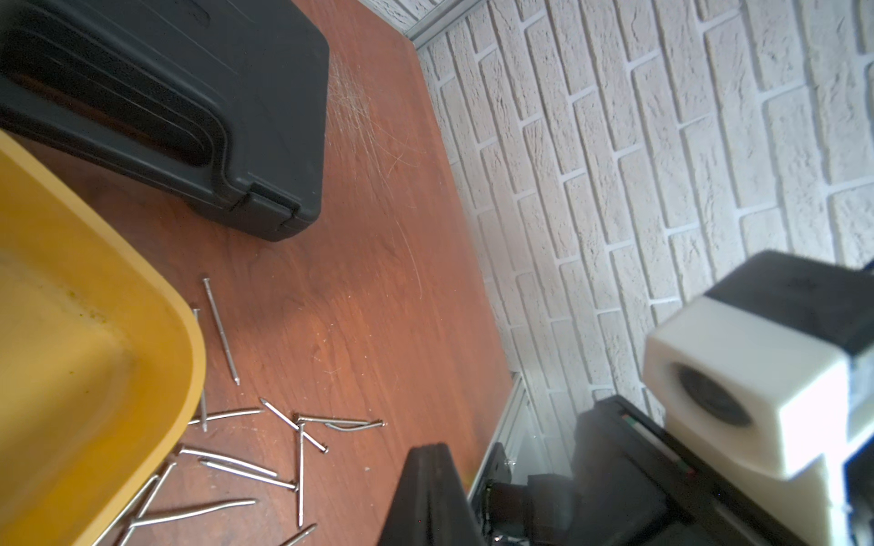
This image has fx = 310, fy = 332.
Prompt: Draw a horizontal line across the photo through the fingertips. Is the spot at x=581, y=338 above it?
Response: Yep.

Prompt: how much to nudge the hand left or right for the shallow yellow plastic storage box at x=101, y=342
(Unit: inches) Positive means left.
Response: +7.0

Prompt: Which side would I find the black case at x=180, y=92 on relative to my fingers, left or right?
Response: left

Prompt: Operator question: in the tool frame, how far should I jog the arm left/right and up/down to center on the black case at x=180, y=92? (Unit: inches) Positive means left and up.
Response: (+5.5, +3.9)

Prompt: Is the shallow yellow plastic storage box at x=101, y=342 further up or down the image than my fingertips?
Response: Up.

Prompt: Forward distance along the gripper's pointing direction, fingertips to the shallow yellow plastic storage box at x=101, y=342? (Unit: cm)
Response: 7.2

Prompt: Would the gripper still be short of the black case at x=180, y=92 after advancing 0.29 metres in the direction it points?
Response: Nope.

